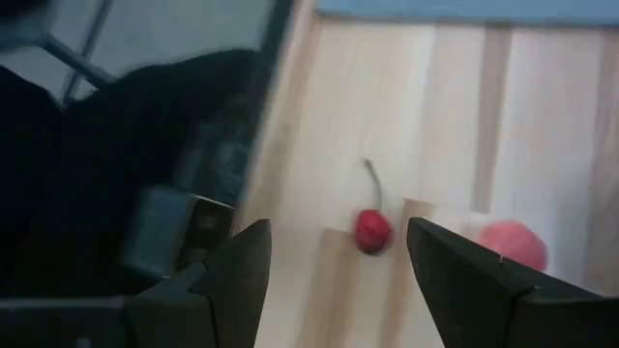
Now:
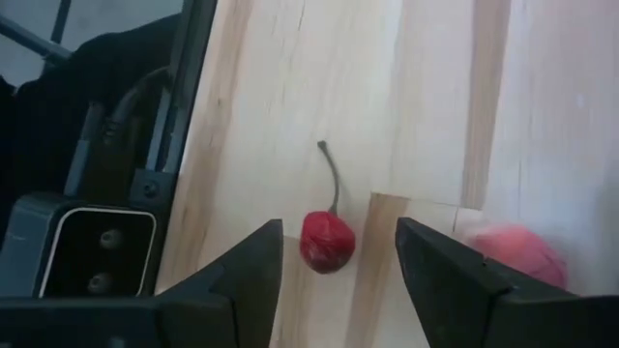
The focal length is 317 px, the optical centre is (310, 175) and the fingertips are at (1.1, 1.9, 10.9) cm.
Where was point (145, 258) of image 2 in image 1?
[224, 237]
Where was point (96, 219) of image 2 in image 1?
[205, 206]
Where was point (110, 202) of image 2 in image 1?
[210, 195]
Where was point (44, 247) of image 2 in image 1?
[181, 221]
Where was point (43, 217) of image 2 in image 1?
[177, 202]
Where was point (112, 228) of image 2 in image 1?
[209, 213]
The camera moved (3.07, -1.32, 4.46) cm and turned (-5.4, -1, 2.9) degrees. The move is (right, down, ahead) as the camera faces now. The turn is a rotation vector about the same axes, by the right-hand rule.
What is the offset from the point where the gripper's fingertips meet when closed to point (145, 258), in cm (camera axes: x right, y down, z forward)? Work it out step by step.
Match in image 1: (224, 237)
Lens distortion: small
With the camera's turn undone = (224, 237) rotated by (5.4, 1, -2.9) degrees = (234, 210)
Shift in x = 234 - 145 = 89 px
Pixels from centre = 234 - 310 = -76 px
Depth = (focal length · move right - pixels from centre · move ahead) / shift = (317 · 3.07 - (-76) · 4.46) / 89 = (973.19 - (-338.96)) / 89 = 1312.15 / 89 = 14.7 cm
Right of the camera = (x - centre x) · depth / focal length = (145 - 310) · 14.7 / 317 = -7.7 cm
Down from the camera = (y - centre y) · depth / focal length = (258 - 175) · 14.7 / 317 = 3.8 cm
Offset = (right, down, depth) - fingertips = (-7.7, 3.8, 14.7) - (1.1, 1.9, 10.9) = (-8.8, 1.9, 3.8) cm
Between the fingers? no
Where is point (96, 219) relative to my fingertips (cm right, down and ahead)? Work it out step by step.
Match in image 1: (205, 206)
Lens distortion: small
With the camera's turn undone = (205, 206) rotated by (5.4, 1, -2.9) degrees = (213, 181)
Shift in x = 213 - 96 = 117 px
Pixels from centre = 213 - 310 = -97 px
Depth = (focal length · move right - pixels from centre · move ahead) / shift = (317 · 3.07 - (-97) · 4.46) / 117 = (973.19 - (-432.62)) / 117 = 1405.81 / 117 = 12.0 cm
Right of the camera = (x - centre x) · depth / focal length = (96 - 310) · 12.0 / 317 = -8.1 cm
Down from the camera = (y - centre y) · depth / focal length = (219 - 175) · 12.0 / 317 = 1.7 cm
Offset = (right, down, depth) - fingertips = (-8.1, 1.7, 12.0) - (1.1, 1.9, 10.9) = (-9.2, -0.2, 1.1) cm
Between the fingers? no
